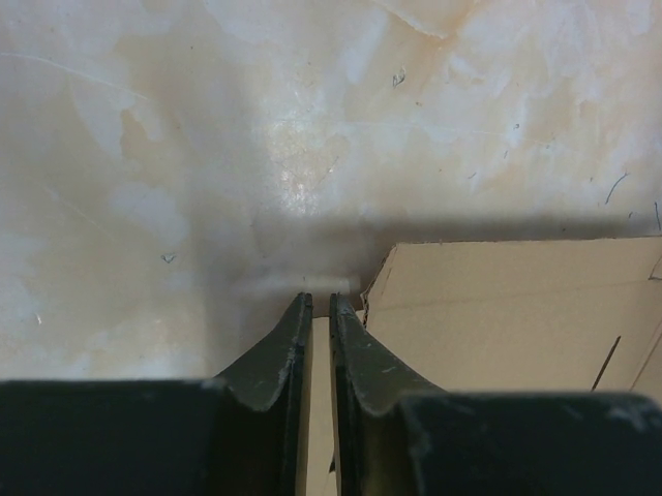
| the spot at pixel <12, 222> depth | 120 mm |
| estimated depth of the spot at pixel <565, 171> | 217 mm |
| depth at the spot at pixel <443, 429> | 34 mm |
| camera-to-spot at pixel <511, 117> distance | 189 mm |
